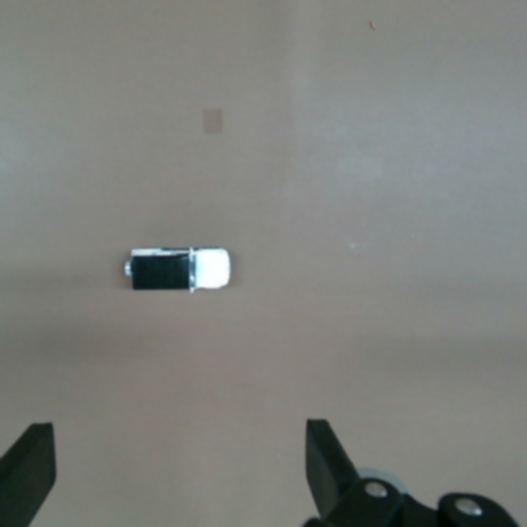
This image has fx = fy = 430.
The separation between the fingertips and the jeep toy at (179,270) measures 37 cm.
